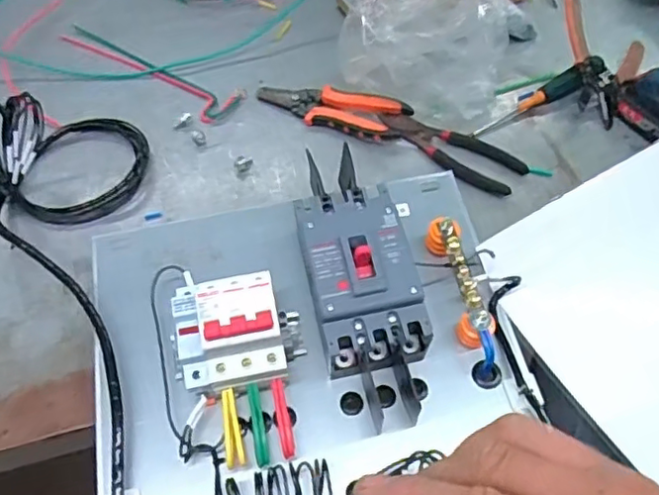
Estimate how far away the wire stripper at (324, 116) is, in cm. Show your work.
Opposite edges: (261, 87), (406, 115)
Real size ≈ 15.8 cm
Apparent size = sqrt((406 - 261)^2 + (115 - 87)^2) = 148 px
Focal length ≈ 610 px
Distance = focal length * real size / apparent size = 610 * 15.8 / 148 = 65.1 cm
